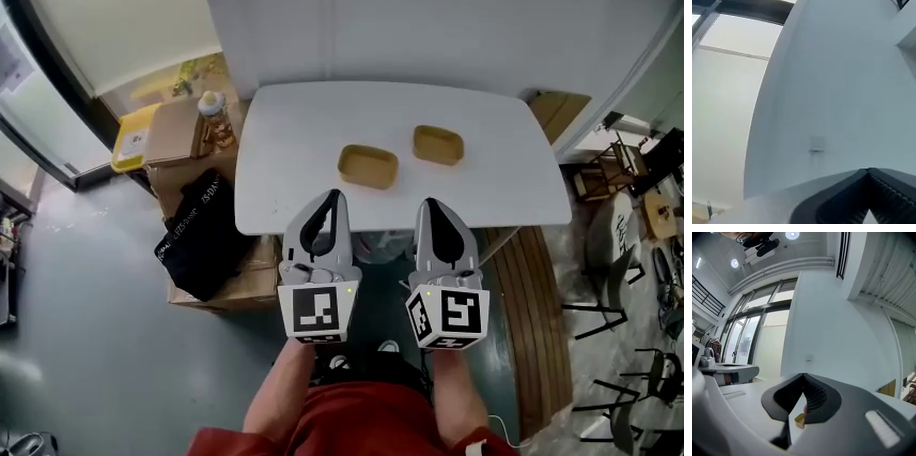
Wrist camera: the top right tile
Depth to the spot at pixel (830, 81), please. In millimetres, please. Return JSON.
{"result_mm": 931}
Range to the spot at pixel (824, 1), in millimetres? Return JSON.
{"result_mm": 1189}
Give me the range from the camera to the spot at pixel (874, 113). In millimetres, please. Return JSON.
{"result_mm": 906}
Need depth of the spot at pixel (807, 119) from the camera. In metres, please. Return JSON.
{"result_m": 0.845}
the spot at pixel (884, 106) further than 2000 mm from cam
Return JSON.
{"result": false}
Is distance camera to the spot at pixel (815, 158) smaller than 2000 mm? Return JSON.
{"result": true}
